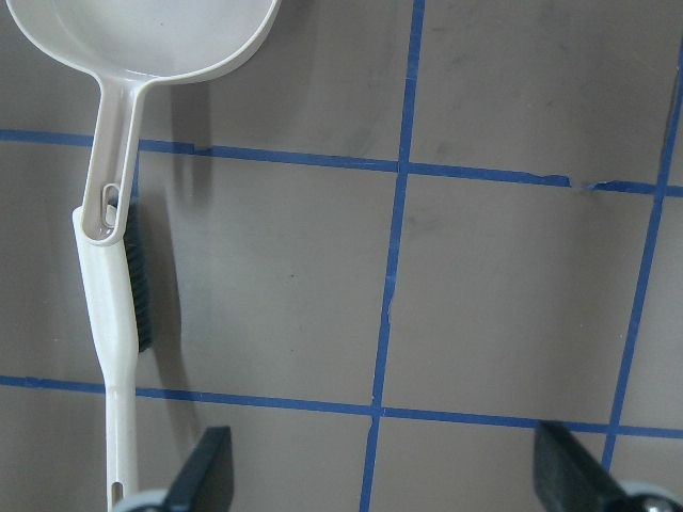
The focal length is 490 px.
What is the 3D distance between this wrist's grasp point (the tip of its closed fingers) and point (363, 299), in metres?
0.309

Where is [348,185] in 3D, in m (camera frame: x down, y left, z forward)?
(-0.062, 0.000, 0.450)

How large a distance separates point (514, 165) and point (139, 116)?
319 mm

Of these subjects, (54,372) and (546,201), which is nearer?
(546,201)

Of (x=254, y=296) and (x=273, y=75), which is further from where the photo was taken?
(x=254, y=296)

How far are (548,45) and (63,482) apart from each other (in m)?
0.629

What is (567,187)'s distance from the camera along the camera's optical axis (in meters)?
0.450

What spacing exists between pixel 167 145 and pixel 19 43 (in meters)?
0.154

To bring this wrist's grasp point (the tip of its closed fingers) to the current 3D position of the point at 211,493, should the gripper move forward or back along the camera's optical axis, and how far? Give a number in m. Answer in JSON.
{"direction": "back", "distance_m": 0.037}

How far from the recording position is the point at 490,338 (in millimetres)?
474

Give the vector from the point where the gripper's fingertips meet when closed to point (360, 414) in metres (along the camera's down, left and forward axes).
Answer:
(0.100, -0.001, 0.328)

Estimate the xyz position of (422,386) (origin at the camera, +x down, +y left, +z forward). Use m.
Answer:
(0.131, -0.072, 0.482)

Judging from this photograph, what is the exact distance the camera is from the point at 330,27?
428mm

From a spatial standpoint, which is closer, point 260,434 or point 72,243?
point 72,243

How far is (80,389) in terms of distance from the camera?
0.485 m

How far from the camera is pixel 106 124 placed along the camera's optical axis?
375mm

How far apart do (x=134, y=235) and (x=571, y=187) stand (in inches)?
15.92

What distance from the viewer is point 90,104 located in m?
0.440

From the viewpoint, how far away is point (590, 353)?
47.6 cm

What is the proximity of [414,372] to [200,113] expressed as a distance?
31.4 centimetres

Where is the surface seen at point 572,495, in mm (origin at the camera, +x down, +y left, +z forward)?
(60, -55, 121)

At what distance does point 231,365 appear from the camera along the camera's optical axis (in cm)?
48.0

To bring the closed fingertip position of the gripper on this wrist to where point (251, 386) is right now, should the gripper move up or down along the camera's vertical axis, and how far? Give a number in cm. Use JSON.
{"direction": "down", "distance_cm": 7.1}

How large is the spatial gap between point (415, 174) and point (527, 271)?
0.140 m

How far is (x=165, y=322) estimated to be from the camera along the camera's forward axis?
1.552 ft
